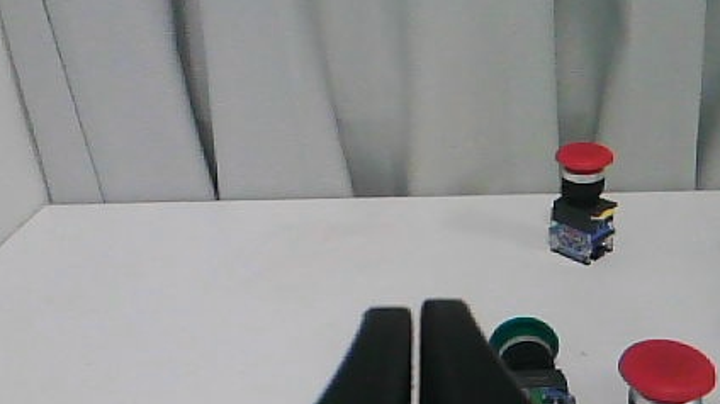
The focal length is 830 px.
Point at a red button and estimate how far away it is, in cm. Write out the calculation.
Pixel: (666, 372)
Endpoints: (620, 371), (714, 371)
Size in the image = 714 - 620 = 94 px
Actual size ~ 3.9 cm
Distance from the camera = focal length * actual size / size in the image = 830 * 3.9 / 94 = 34.4 cm
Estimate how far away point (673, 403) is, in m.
0.352
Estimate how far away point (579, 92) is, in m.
0.657
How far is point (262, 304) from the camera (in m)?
0.541
